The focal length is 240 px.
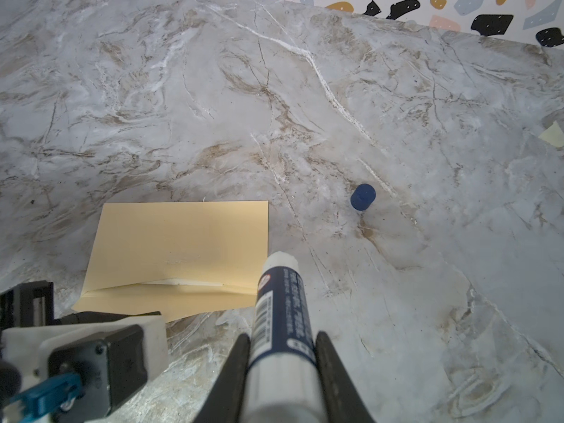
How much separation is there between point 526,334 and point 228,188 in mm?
378

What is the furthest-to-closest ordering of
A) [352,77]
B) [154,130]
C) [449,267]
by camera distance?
[352,77] > [154,130] > [449,267]

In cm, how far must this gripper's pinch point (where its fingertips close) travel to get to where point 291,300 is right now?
1.6

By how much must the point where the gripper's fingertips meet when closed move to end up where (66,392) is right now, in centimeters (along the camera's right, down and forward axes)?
(-10.2, 3.1, 1.9)

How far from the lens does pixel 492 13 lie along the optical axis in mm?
393

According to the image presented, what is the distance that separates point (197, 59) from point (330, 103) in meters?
0.23

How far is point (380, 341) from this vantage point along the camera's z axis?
262mm

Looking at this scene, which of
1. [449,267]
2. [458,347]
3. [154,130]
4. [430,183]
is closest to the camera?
[458,347]

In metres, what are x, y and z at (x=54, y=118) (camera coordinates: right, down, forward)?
(-0.349, -0.134, 0.363)

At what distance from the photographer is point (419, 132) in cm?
34.4

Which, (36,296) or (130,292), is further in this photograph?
(130,292)

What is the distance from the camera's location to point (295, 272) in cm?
13.1

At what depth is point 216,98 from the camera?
370 millimetres

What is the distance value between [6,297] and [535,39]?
29.71 inches

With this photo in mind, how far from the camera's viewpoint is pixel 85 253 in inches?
11.72

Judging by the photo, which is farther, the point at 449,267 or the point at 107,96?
the point at 107,96

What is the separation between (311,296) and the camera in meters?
0.28

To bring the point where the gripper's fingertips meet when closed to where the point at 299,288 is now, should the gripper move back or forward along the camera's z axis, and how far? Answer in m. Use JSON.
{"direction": "forward", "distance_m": 0.021}

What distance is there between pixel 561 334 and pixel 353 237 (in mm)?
239

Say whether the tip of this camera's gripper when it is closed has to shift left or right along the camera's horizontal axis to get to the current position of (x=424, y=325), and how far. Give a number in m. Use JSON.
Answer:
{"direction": "right", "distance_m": 0.160}

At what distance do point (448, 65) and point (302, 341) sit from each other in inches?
18.80

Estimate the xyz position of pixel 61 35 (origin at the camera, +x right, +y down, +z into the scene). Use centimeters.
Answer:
(-39.2, -29.3, 42.0)

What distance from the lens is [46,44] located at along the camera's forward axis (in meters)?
0.41

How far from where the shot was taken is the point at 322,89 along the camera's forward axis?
0.37m

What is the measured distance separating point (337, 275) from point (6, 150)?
49.7cm

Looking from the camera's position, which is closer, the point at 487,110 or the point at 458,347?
the point at 458,347

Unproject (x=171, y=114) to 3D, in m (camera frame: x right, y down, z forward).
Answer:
(-0.169, -0.139, 0.362)
